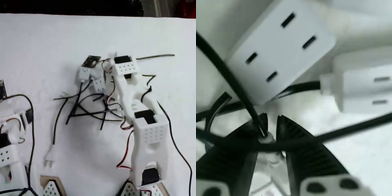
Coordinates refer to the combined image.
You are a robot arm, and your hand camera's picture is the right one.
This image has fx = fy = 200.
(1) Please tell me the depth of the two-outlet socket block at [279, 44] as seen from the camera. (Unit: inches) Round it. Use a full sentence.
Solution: From where the picture was taken, the two-outlet socket block at [279, 44] is about 4 in away.
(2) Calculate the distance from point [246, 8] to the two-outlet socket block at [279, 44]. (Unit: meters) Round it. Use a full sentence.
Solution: In the real scene, point [246, 8] and the two-outlet socket block at [279, 44] are separated by 0.03 m, point to point.
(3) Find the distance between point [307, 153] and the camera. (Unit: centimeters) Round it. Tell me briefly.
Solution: The z-distance from the camera to point [307, 153] is 9 cm.
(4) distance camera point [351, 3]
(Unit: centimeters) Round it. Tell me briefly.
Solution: The depth of point [351, 3] is 9 cm.
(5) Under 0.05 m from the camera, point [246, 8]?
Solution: No.
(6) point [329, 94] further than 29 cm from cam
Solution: No.
